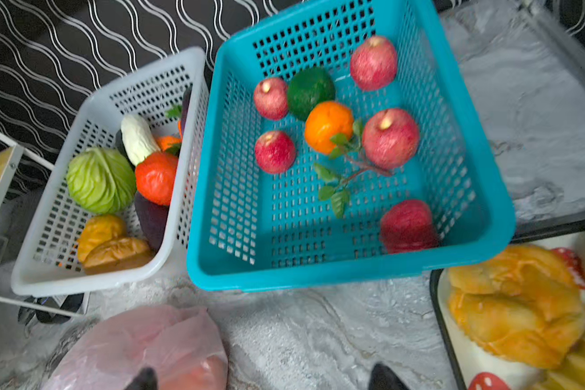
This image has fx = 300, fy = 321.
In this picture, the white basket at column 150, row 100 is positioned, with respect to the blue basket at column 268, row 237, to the left.
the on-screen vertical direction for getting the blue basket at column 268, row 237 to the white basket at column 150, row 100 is up
